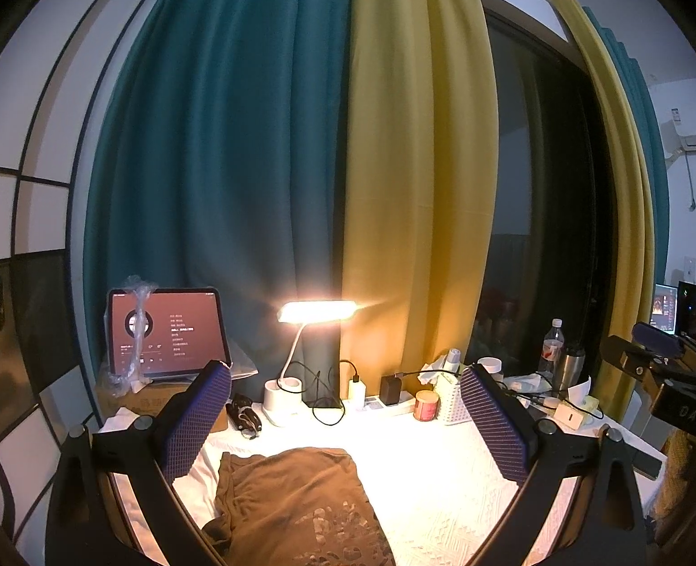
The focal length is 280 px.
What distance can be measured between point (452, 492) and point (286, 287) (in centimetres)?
50.0

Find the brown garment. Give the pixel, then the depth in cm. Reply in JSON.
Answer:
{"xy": [300, 507], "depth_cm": 30.2}

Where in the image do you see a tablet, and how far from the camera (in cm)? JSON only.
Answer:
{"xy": [167, 334], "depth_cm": 43.0}

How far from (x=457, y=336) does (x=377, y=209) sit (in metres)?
0.347

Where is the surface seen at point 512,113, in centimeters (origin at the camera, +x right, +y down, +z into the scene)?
(74.1, -76.4, 91.5)

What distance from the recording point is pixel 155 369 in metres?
0.384

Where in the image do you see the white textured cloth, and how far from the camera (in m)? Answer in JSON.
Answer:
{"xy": [438, 507], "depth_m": 0.323}

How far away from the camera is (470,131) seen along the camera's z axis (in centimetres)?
50.5

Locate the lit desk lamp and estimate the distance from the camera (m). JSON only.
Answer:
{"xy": [315, 312], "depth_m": 0.467}

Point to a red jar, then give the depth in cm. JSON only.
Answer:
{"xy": [426, 404], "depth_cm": 58.7}

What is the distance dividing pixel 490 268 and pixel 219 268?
915mm

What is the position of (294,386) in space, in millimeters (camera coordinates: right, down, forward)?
(-124, 238, 598)

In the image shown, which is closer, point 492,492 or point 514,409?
point 514,409

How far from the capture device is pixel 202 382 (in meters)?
0.087

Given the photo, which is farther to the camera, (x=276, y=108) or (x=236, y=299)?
(x=236, y=299)

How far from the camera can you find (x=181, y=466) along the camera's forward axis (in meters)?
0.063

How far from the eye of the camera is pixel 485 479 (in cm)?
37.4

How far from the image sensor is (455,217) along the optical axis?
56.5cm

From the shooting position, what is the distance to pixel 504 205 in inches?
38.44

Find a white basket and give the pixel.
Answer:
[456,400]

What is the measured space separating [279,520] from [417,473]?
269mm

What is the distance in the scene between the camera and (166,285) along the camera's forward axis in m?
0.535

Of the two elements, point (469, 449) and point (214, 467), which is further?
point (469, 449)
